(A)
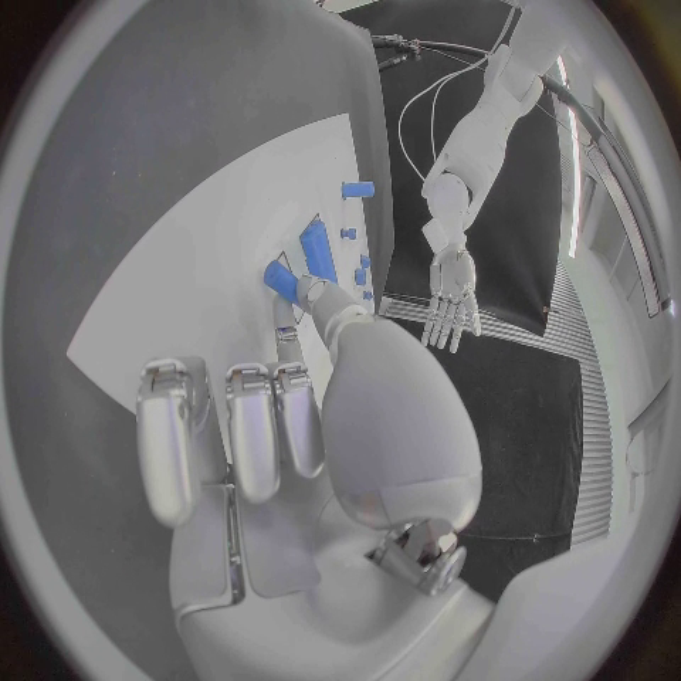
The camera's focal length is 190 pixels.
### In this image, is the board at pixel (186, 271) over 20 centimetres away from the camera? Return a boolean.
False

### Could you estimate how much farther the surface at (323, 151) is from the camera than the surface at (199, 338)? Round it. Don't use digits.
Nine centimetres

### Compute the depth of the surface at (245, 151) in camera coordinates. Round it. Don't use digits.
Eleven centimetres

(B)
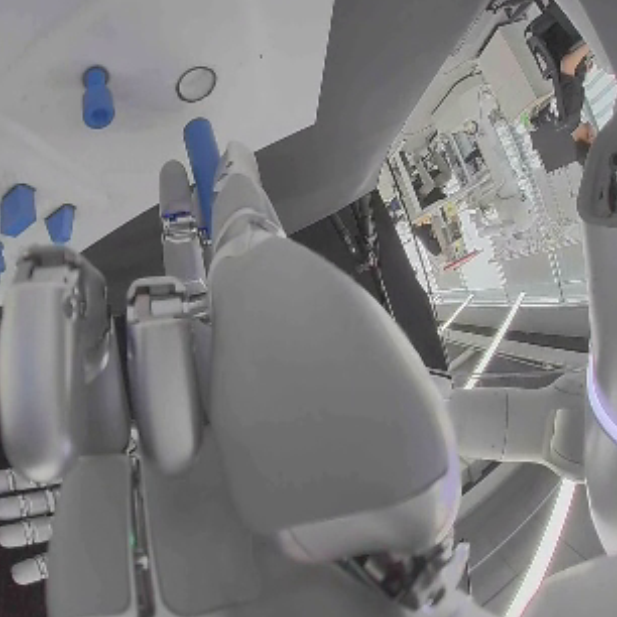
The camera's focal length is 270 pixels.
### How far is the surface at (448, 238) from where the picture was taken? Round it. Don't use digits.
Three hundred forty centimetres

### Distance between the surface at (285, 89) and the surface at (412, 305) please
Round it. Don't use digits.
One hundred thirty-five centimetres

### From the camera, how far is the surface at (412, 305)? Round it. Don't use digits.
One hundred thirty-eight centimetres

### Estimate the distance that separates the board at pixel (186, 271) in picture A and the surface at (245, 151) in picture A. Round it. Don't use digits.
Eight centimetres

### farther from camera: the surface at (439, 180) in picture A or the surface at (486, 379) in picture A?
The surface at (486, 379) in picture A

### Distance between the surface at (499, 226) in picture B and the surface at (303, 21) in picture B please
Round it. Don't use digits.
Three hundred sixty-three centimetres

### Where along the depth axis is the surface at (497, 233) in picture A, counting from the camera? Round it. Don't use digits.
Sixty-three centimetres

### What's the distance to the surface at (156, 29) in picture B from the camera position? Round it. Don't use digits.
Seven centimetres

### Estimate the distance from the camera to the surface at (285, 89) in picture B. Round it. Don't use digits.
Sixteen centimetres

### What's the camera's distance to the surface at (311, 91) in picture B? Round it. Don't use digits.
Seventeen centimetres

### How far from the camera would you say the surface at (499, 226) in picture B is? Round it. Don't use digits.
Two hundred eighty-two centimetres

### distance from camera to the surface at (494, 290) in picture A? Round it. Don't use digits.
Eighty-one centimetres

